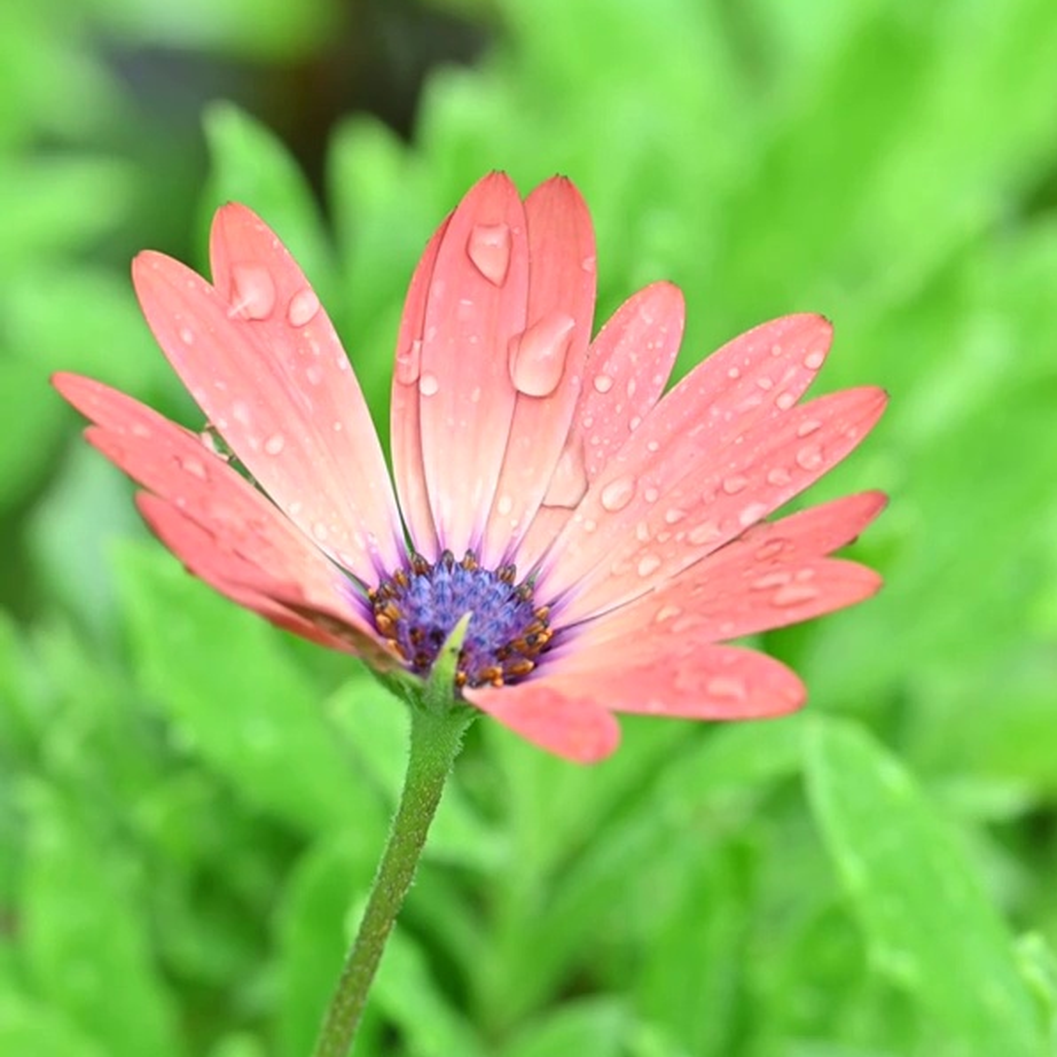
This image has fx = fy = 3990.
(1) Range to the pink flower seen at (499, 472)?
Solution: Approximately 27.4 centimeters.
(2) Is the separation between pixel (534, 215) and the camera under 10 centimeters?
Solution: No
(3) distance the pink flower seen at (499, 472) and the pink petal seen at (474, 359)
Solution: I'd say 0.8 centimeters.
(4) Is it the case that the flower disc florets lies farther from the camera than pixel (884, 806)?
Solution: No
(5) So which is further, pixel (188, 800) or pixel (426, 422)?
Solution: My answer is pixel (188, 800).
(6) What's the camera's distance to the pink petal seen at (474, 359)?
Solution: I'd estimate 27.3 centimeters.
